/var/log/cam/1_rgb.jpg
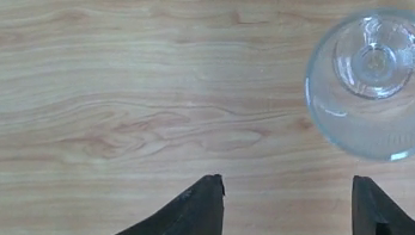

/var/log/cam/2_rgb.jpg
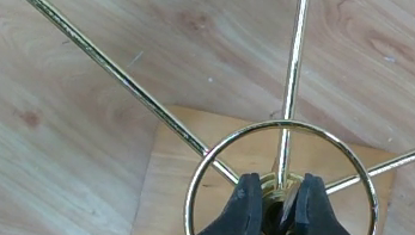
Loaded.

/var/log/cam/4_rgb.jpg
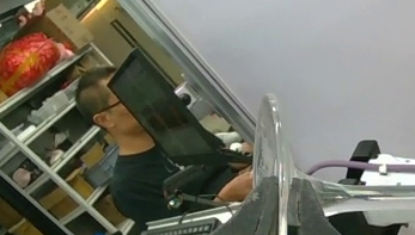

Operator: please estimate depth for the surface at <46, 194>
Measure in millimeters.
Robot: 4487
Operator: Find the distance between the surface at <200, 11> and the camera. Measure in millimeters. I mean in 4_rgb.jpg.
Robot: 848
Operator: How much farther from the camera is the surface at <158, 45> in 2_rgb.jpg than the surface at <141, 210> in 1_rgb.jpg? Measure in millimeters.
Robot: 100
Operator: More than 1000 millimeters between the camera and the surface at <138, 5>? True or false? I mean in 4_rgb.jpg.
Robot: false
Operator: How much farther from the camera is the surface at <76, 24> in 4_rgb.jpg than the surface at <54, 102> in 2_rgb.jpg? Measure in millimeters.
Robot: 4191
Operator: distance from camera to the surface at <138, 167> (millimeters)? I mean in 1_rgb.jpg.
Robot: 381
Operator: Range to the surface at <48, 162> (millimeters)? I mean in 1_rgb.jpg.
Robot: 400
